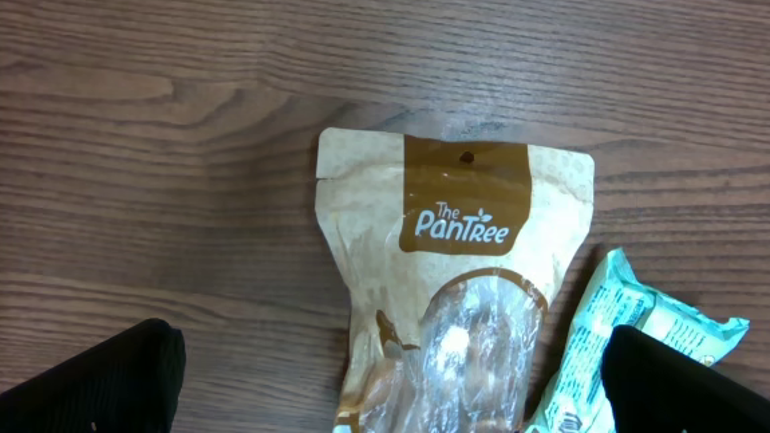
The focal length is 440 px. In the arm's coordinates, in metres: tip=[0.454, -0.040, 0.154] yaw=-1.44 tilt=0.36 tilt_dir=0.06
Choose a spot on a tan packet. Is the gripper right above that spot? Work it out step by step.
Tan packet: at (455, 219)
Going straight down, the gripper lands at: (378, 239)
Error right in the picture ≈ 0.039 m
Error up in the picture ≈ 0.009 m
Picture right, in the arm's axes = (cos(yaw), sin(yaw)) = (cos(-1.44), sin(-1.44)) = (0.130, -0.991)
Picture up, in the arm's axes = (-sin(yaw), cos(yaw)) = (0.991, 0.130)
Move = error right × picture right + error up × picture up = 0.039 × (0.130, -0.991) + 0.009 × (0.991, 0.130) = (0.014, -0.037) m
New position = tip + move = (0.454, -0.040) + (0.014, -0.037) = (0.468, -0.077) m
Length of the move = √(0.014² + (-0.037)²) = 0.040 m
Lined up (within 0.02 m)? 0.040 ≥ 0.02, so no
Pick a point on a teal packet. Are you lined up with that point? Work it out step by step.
Teal packet: at (619, 300)
Going straight down, the gripper lands at: (378, 239)
Error right in the picture ≈ 0.131 m
Error up in the picture ≈ -0.035 m
Picture right, in the arm's axes = (cos(yaw), sin(yaw)) = (cos(-1.44), sin(-1.44)) = (0.130, -0.991)
Picture up, in the arm's axes = (-sin(yaw), cos(yaw)) = (0.991, 0.130)
Move = error right × picture right + error up × picture up = 0.131 × (0.130, -0.991) + (-0.035) × (0.991, 0.130) = (-0.018, -0.134) m
New position = tip + move = (0.454, -0.040) + (-0.018, -0.134) = (0.436, -0.174) m
Length of the move = √((-0.018)² + (-0.134)²) = 0.135 m
Lined up (within 0.02 m)? 0.135 ≥ 0.02, so no
